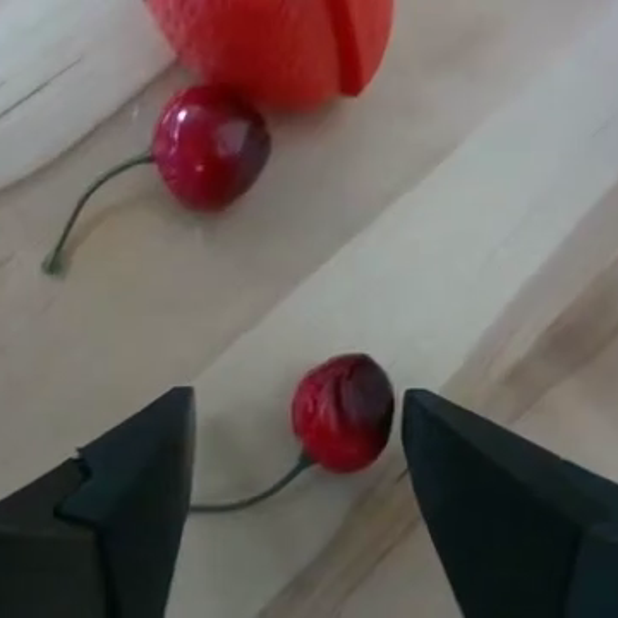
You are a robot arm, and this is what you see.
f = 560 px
How far is it, along the gripper's heading, from the fingertips to the larger red fruit @ (292, 50) (mm)?
8 millimetres.
sideways and vertical correction to aim the gripper at the small red cherry @ (342, 402) (mm)?
Right 7 millimetres / up 5 millimetres.
How far is the larger red fruit @ (292, 50) laterally from where the fingertips are (mm)?
Left 3 millimetres.
What's the image-vertical offset of the larger red fruit @ (292, 50) from the gripper's line in the wrist camera?
(1) down 65 millimetres
(2) up 65 millimetres
2
